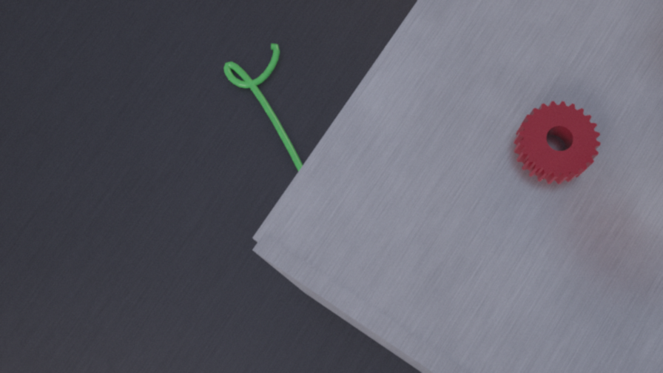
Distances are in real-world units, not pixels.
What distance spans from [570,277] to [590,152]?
5.9 cm

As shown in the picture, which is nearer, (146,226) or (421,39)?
(421,39)

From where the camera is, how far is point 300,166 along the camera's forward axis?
1.911 ft

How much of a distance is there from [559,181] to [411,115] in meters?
0.077

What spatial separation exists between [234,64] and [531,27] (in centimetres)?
32.1

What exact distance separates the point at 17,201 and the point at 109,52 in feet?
0.507

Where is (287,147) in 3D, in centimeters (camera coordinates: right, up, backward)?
(-3.7, 3.3, -58.8)

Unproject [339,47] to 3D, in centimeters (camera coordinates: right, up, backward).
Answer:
(0.7, 12.3, -61.1)

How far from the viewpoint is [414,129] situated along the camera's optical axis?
340 millimetres

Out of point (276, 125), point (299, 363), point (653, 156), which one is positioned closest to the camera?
point (653, 156)

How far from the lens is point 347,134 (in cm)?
34.2

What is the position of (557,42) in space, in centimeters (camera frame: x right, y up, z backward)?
(11.3, 7.2, -34.6)

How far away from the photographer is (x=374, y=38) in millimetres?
611

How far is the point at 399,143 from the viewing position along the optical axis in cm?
33.9

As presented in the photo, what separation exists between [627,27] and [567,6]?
0.101 ft

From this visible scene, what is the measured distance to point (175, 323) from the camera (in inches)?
22.21

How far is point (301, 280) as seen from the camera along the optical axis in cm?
32.6

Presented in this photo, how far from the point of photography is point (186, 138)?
60.1 centimetres

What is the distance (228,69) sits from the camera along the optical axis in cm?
60.8

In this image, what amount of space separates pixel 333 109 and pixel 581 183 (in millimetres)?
301

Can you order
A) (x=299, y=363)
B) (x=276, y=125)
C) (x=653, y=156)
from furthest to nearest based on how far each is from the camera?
(x=276, y=125), (x=299, y=363), (x=653, y=156)

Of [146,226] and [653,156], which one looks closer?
[653,156]
